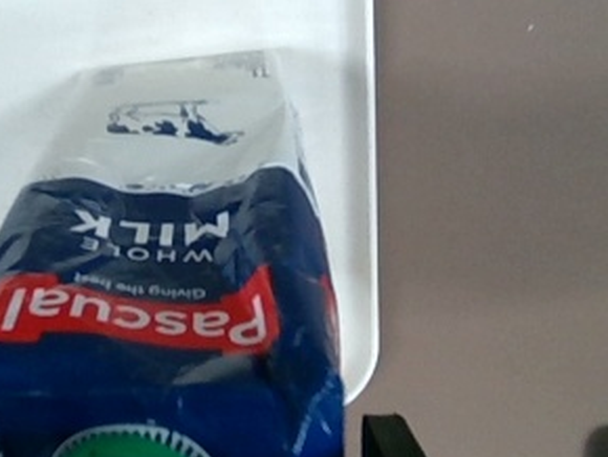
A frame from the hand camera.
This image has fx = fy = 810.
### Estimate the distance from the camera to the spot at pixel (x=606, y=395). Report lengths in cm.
38.5 centimeters

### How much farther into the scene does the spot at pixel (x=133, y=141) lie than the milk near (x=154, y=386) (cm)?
9.1 centimeters

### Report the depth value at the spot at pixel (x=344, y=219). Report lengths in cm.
33.0 centimeters

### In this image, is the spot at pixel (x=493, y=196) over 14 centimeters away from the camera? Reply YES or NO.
YES

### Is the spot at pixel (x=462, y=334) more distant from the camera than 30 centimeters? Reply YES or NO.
YES

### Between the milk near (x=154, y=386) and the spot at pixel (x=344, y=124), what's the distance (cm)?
20.6 centimeters

